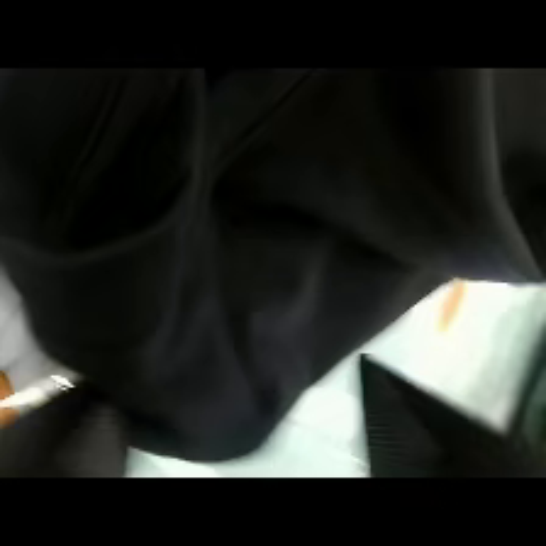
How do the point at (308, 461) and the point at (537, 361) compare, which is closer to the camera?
The point at (308, 461).

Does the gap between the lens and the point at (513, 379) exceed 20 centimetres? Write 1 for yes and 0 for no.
1

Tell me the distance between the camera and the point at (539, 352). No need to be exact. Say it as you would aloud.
Fifty centimetres.

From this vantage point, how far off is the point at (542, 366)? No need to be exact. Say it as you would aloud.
Fifty-two centimetres.

